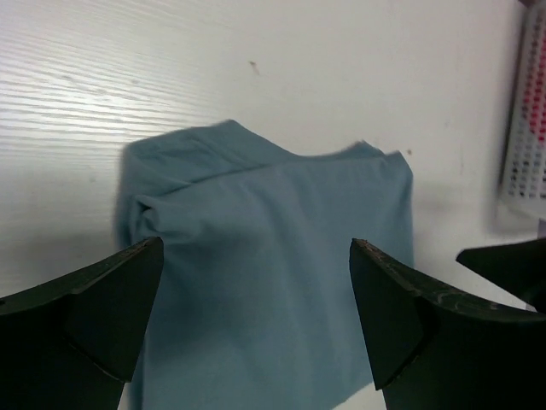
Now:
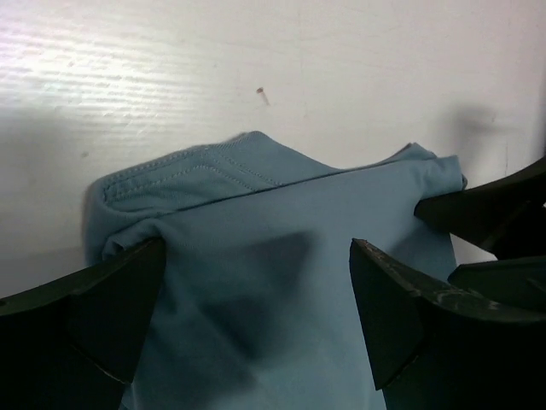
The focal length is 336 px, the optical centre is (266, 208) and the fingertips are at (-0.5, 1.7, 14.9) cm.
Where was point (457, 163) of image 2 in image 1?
[403, 159]
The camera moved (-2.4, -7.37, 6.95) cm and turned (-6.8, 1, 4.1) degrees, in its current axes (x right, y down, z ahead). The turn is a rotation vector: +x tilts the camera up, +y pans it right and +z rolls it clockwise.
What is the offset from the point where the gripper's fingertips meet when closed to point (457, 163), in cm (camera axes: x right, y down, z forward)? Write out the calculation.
Match in image 1: (403, 159)
Lens distortion: small
Without the rotation = (403, 159) rotated by (6.8, -1, -4.1) degrees = (394, 108)
Parallax in x = 394 - 457 = -63 px
Pixels from centre = 394 - 266 = 128 px
Depth = (focal length × move right - pixels from centre × move ahead) / parallax = (336 × (-2.4) - 128 × 6.95) / (-63) = (-806.4 - 889.6) / (-63) = -1696 / (-63) = 26.9 cm
Right of the camera ≈ 15.4 cm
Down from the camera ≈ -3.6 cm
From the fingertips = (right, down, depth) - fingertips = (15.4, -3.6, 26.9) - (-0.5, 1.7, 14.9) = (15.9, -5.3, 12.0) cm
If I closed now, would that point be between the fingertips? no
